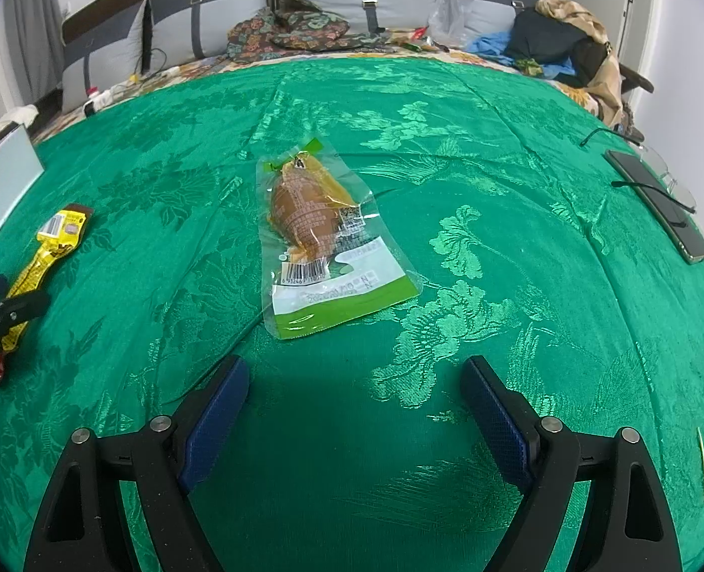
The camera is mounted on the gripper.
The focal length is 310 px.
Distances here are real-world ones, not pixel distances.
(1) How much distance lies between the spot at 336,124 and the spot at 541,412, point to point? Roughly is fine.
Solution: 10 inches
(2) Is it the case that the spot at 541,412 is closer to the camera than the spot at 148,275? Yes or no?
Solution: yes
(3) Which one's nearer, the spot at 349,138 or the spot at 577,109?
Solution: the spot at 349,138
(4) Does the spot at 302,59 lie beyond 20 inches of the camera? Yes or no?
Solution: yes
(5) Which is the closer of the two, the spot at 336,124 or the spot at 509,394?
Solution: the spot at 509,394
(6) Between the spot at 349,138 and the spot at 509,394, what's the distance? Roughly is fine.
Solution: 9 inches
